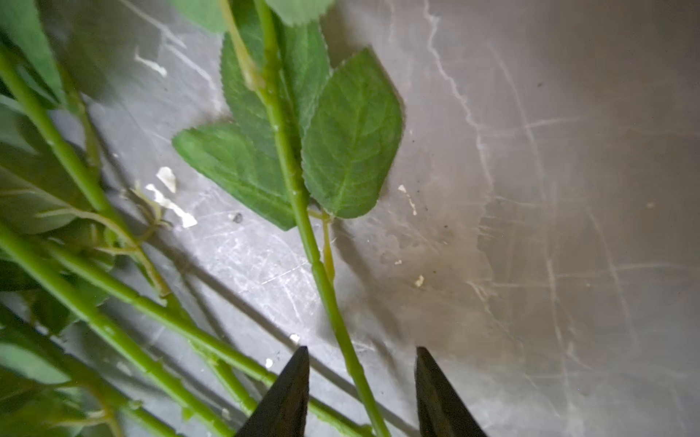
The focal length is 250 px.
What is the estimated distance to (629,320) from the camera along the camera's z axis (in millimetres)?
94

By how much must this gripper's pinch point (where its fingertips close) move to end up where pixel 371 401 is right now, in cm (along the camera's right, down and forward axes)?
(0.6, 2.4, 1.3)

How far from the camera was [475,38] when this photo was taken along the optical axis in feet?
0.264

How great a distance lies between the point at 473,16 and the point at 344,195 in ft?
0.223

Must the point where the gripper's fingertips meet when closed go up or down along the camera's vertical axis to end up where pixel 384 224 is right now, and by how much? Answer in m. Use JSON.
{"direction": "up", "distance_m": 0.049}

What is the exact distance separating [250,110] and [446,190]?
74 mm

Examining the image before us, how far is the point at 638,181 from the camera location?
8.5 centimetres

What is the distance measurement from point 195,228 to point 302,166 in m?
0.057

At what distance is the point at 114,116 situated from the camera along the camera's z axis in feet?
0.316

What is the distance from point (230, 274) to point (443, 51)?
11.5cm

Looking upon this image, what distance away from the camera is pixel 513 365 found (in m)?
0.103

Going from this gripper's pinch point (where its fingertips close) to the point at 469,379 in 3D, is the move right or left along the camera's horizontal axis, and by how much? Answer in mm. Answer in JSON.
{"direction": "right", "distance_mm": 47}

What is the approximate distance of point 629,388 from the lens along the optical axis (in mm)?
100

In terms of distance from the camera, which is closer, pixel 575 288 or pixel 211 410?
pixel 575 288

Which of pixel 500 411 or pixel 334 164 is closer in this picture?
pixel 334 164

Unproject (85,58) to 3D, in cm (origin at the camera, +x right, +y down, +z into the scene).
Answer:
(-10.2, -5.6, 9.2)

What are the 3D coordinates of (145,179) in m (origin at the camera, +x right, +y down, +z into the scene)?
(-0.087, -0.015, 0.101)

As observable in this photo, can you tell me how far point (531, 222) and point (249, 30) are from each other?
0.373 feet

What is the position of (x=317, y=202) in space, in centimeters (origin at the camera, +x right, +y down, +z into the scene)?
(-1.4, -0.5, 8.5)

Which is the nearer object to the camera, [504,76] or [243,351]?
[504,76]

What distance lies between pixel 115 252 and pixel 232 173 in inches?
2.28

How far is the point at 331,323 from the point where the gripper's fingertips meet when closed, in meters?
0.016

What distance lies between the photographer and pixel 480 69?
8.2 cm

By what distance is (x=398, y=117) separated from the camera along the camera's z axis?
85mm

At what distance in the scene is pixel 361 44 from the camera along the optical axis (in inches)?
3.30
